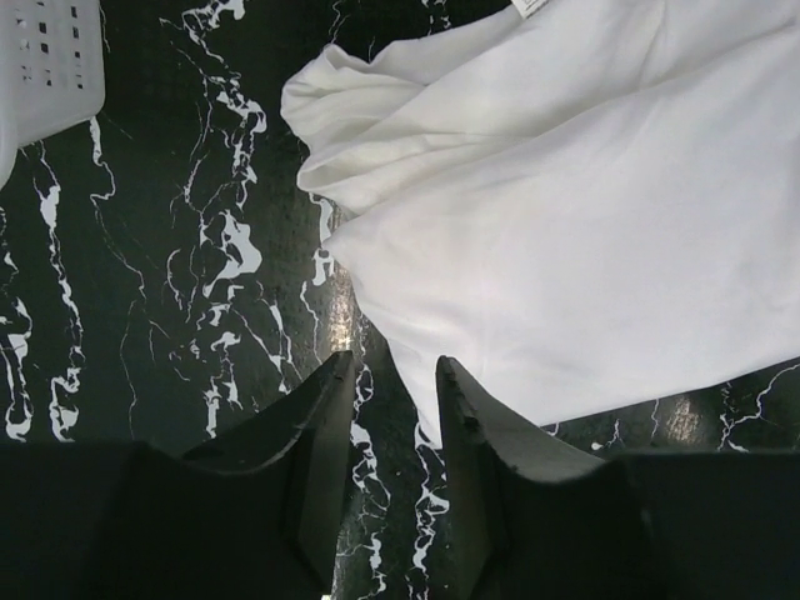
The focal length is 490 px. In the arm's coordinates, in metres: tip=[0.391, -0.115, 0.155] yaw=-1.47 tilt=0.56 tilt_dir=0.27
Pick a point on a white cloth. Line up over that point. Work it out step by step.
White cloth: pixel (565, 181)
Going straight down, the gripper lands at: (419, 278)
Offset right in the image ≈ 0.065 m
Offset up in the image ≈ 0.050 m
Image right, in the arm's axes = (cos(yaw), sin(yaw)) = (cos(-1.47), sin(-1.47)) = (0.101, -0.995)
Image up, in the arm's axes = (-sin(yaw), cos(yaw)) = (0.995, 0.101)
Move = offset right × image right + offset up × image up = 0.065 × (0.101, -0.995) + 0.050 × (0.995, 0.101) = (0.056, -0.060) m
New position = tip + move = (0.391, -0.115) + (0.056, -0.060) = (0.447, -0.175) m
Length of the move = √(0.056² + (-0.060)²) = 0.082 m
Lined up before the move (within 0.02 m)? 0.082 ≥ 0.02, so no
